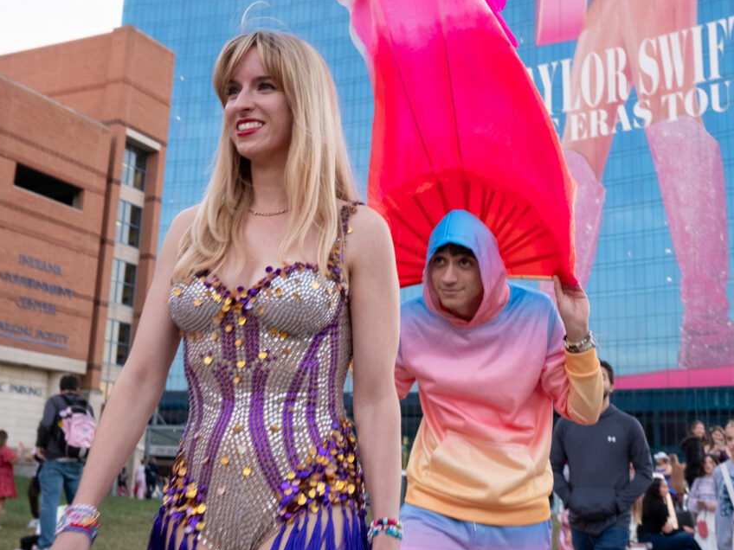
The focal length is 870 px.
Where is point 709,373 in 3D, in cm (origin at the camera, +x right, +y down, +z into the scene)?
(2326, 670, 5771)

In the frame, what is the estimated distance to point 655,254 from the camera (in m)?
61.7

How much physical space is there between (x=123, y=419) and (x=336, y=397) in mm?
511

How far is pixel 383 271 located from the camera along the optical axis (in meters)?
2.15

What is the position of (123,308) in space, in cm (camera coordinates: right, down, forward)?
(-1257, 171, 4576)

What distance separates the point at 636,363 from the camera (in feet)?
204

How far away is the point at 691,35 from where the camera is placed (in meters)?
58.6

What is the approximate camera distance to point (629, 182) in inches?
2483

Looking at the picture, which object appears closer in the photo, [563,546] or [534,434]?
[534,434]

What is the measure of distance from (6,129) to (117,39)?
10756 mm

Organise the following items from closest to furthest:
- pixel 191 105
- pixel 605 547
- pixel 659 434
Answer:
pixel 605 547 < pixel 659 434 < pixel 191 105

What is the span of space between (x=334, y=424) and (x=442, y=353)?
1792mm

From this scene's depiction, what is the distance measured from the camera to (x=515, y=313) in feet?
12.4

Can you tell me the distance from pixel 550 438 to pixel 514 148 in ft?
4.18

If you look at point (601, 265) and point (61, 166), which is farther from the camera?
point (601, 265)

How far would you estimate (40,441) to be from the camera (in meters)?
10.7

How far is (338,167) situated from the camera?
2281 millimetres

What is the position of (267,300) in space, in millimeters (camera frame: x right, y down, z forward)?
(-231, 59, 2030)

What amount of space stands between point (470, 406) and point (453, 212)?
33.9 inches

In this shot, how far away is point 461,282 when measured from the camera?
3670 millimetres

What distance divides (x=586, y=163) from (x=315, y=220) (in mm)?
63013

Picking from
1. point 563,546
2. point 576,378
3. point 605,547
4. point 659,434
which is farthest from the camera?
point 659,434
